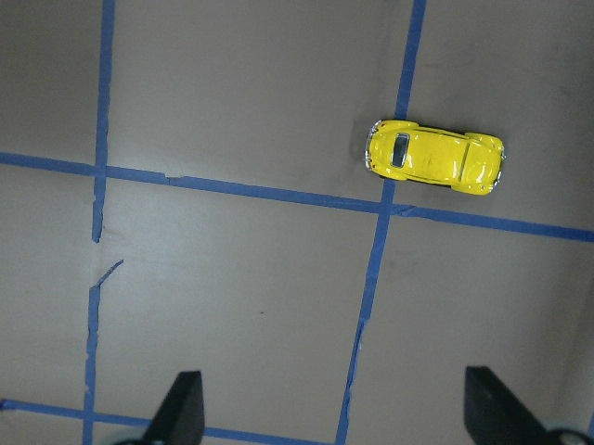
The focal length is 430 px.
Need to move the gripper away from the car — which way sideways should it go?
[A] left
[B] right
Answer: [A] left
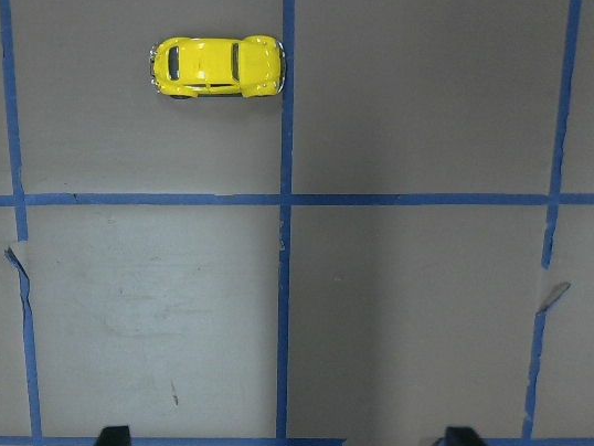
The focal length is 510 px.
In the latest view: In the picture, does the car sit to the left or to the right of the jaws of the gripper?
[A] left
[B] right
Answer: [A] left
